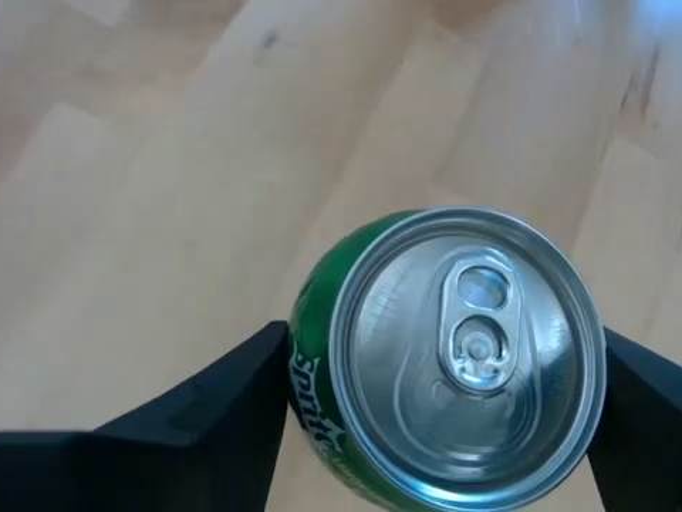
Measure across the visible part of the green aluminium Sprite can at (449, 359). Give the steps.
Real size ≈ 5.7 cm
Edges: (290, 359), (604, 359)
Size in pixels = 604 - 290 = 314 px
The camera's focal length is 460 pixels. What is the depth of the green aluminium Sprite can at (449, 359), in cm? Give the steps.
Depth = focal length × real size / size in pixels = 460 × 5.7 / 314 = 8.4 cm
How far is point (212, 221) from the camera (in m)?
0.236
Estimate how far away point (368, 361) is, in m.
0.080
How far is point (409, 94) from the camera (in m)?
0.275
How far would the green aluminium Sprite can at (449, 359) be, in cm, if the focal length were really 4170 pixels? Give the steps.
Depth = focal length × real size / size in pixels = 4170 × 5.7 / 314 = 75.7 cm
